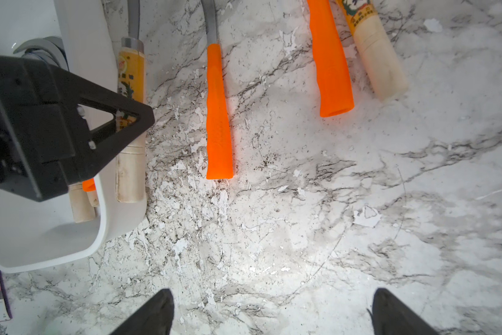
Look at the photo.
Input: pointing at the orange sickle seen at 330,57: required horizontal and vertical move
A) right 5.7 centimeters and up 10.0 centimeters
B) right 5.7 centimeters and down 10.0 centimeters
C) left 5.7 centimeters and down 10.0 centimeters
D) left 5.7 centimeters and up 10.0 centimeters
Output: A
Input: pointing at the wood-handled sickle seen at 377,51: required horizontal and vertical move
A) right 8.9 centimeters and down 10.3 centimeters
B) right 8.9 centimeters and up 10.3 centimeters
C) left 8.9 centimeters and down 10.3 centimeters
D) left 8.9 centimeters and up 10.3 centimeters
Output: B
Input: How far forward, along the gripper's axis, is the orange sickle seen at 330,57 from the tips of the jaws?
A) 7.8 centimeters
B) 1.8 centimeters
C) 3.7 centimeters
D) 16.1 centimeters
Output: D
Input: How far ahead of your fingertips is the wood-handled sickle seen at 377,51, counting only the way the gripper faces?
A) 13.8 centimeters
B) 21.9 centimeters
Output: A
